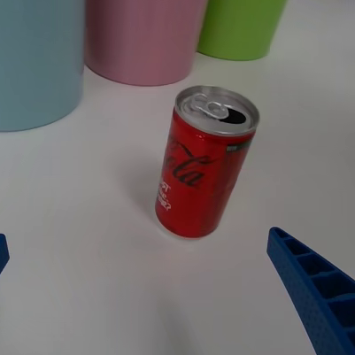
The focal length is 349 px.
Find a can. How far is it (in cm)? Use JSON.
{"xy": [204, 163], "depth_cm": 21.1}
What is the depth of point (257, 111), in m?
0.217
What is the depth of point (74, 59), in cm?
34.7
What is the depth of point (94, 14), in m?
0.395
